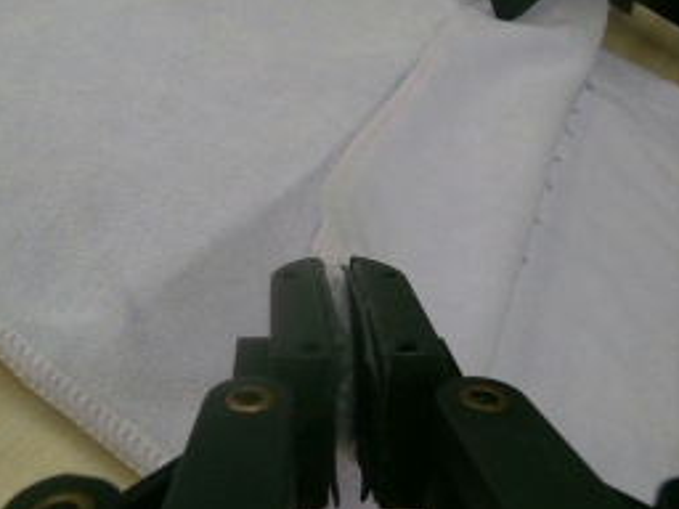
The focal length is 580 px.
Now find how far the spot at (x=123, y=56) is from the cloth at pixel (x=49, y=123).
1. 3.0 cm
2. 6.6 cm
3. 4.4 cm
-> 3. 4.4 cm
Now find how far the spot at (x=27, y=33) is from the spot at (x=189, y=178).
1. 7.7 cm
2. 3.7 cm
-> 1. 7.7 cm
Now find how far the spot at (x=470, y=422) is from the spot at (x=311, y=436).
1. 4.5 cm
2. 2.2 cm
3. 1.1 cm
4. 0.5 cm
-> 2. 2.2 cm
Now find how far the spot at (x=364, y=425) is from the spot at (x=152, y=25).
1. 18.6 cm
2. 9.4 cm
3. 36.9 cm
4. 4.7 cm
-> 1. 18.6 cm
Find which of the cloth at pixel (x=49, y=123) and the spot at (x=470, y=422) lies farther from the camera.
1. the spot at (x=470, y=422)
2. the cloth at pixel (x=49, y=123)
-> 2. the cloth at pixel (x=49, y=123)
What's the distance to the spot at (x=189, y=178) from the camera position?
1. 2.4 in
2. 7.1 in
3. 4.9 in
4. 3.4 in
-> 2. 7.1 in
